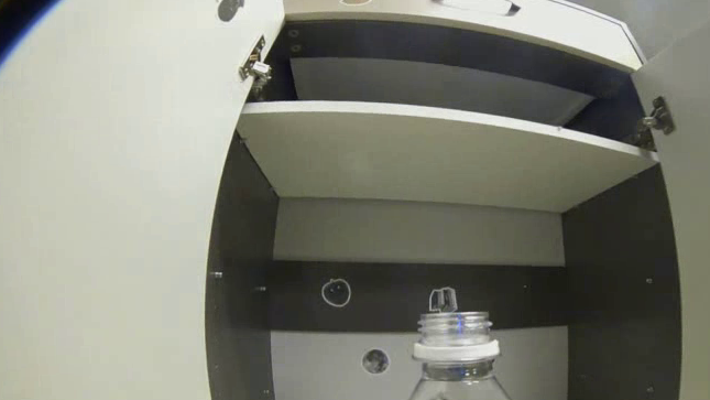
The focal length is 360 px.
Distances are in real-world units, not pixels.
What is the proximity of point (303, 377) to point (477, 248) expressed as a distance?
14.46 inches

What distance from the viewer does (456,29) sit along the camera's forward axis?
1.281ft

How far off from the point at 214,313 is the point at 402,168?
0.299 metres

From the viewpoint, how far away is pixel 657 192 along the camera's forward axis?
0.320 meters

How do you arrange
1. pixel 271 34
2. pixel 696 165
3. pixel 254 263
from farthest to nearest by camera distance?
1. pixel 254 263
2. pixel 271 34
3. pixel 696 165

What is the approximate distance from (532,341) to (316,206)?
44.1cm

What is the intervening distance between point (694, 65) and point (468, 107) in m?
0.375

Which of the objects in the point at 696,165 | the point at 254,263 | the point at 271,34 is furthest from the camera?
the point at 254,263

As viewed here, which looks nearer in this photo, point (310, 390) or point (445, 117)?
point (445, 117)

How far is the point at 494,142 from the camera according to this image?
0.369 metres

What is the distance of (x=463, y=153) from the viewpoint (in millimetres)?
403

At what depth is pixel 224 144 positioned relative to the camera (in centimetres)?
29.8

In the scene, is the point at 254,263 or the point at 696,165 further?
the point at 254,263

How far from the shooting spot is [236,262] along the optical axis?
382 millimetres

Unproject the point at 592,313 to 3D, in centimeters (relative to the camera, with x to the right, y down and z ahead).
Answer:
(36.1, 18.9, 42.2)

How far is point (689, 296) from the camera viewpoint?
229 mm

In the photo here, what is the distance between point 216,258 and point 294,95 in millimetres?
343

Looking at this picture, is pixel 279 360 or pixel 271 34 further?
pixel 279 360

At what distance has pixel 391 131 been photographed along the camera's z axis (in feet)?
1.229

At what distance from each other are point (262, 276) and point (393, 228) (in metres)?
0.221

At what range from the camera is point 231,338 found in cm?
34.2

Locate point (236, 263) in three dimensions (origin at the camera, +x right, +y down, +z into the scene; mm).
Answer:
(-138, 73, 382)

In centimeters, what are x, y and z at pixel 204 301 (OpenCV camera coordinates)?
(-12.7, 8.2, 25.7)
